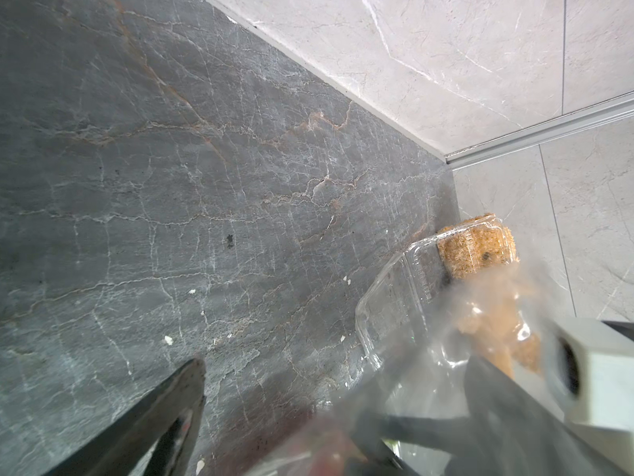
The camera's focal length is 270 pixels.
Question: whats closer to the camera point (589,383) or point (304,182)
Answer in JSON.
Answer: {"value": "point (589,383)"}

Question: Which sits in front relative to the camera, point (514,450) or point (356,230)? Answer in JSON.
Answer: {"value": "point (514,450)"}

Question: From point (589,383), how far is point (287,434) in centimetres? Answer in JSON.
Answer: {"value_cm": 18.3}

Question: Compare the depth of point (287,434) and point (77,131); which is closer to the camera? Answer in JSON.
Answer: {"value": "point (77,131)"}

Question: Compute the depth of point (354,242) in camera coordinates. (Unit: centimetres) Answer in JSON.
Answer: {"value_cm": 29.2}

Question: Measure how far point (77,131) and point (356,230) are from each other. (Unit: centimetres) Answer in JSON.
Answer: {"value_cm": 23.2}

